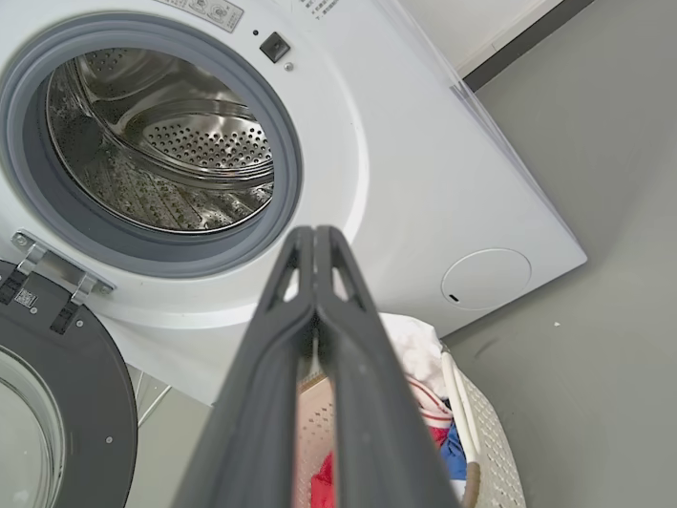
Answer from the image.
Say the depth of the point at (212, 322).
I'd estimate 66.9 cm.
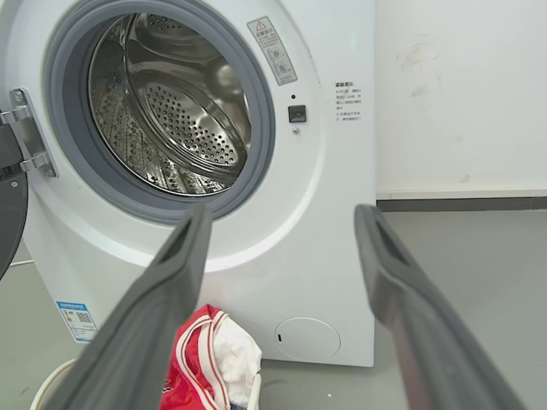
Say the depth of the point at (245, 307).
I'd estimate 62.1 cm.
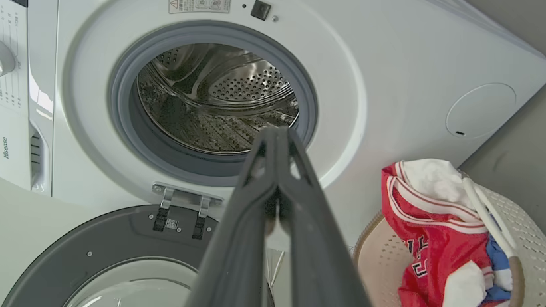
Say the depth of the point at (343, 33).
I'd estimate 42.2 cm.
